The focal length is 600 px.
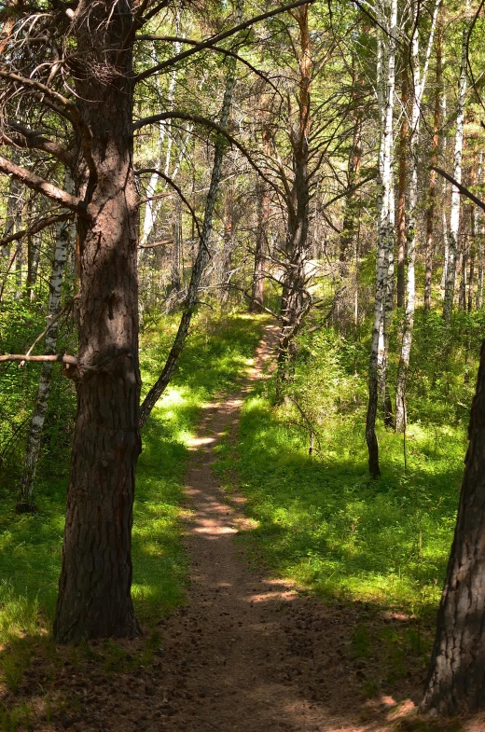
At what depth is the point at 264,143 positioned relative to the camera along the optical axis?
15.0 metres

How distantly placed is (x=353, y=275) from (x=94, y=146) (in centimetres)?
1813

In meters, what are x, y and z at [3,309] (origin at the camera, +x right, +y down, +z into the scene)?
(-4.02, -0.96, 10.05)

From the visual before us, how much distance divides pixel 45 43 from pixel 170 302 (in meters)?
10.8

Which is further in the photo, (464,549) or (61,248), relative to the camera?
(61,248)

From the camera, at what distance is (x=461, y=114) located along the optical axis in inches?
691

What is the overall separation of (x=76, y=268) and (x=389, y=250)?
7.29 m

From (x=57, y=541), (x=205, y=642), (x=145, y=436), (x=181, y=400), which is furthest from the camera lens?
(x=181, y=400)

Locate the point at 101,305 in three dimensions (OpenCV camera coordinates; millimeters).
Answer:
(-1192, -511, 5043)

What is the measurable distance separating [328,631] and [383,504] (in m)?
4.26

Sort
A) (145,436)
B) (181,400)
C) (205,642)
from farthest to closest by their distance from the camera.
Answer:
(181,400)
(145,436)
(205,642)

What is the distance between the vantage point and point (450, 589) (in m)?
3.67

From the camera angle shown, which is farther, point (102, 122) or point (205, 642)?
point (205, 642)

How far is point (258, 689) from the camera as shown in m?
5.24

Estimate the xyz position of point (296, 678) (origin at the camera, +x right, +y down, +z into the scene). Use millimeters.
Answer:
(481, 2802, 5363)

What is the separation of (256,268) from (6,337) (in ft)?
51.8

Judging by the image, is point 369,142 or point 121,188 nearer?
point 121,188

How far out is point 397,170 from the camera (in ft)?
65.6

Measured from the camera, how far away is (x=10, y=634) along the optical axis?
17.0ft

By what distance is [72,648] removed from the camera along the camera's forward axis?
5.02 m

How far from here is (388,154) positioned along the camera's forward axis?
12.3 meters

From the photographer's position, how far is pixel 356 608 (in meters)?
6.40

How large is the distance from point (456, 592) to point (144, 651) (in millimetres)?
3004
